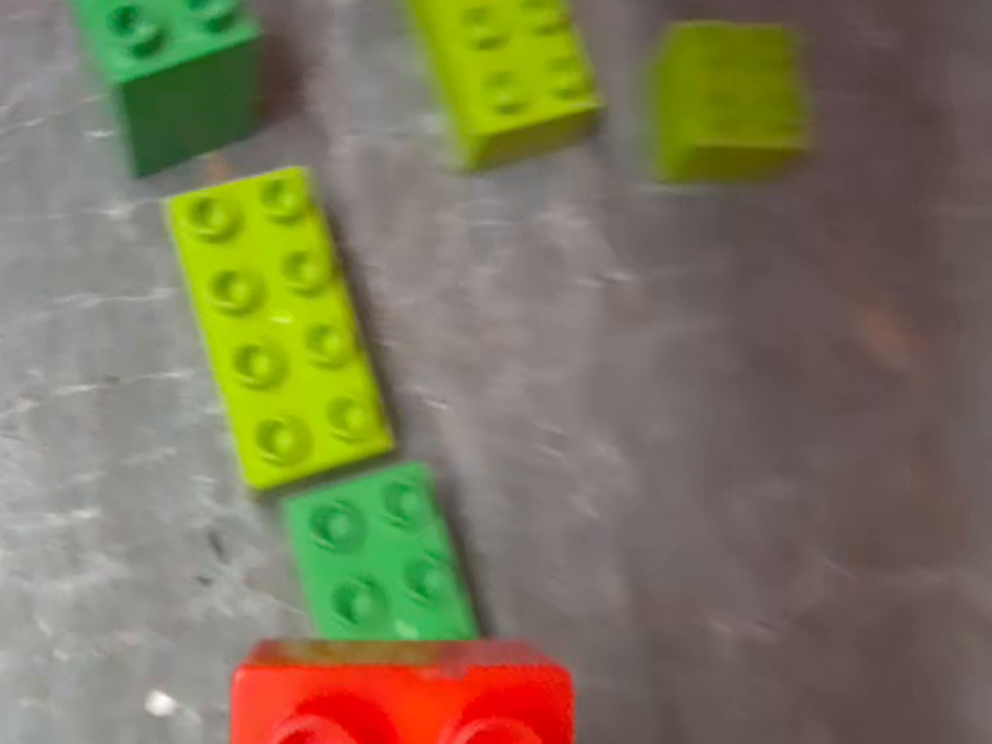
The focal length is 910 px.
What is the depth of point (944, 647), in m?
0.23
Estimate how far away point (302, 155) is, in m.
0.23
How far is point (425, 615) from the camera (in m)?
0.19
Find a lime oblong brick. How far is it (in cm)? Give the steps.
Position in the image: (254, 231)
Edges: (235, 182), (323, 472)
Size in the image = sqrt((323 - 235)**2 + (472 - 182)**2) = 303 px
Actual size ~ 6.4 cm
Depth = focal length * actual size / size in the image = 910 * 6.4 / 303 = 19.2 cm
